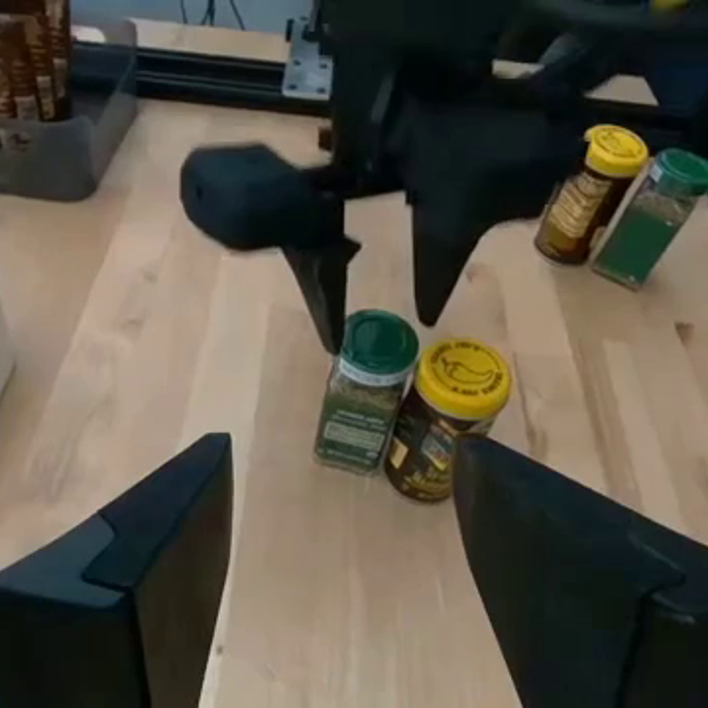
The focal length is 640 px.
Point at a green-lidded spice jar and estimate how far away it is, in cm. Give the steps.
Position in the image: (376, 360)
Endpoints: (328, 378), (399, 401)
Size in pixels = √((399 - 328)² + (401 - 378)²) = 75 px
Physical size ≈ 4.1 cm
Depth = focal length · physical size / size in pixels = 640 · 4.1 / 75 = 35.0 cm
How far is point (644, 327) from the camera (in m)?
0.514
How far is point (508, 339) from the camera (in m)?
0.495
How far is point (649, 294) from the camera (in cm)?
54.0
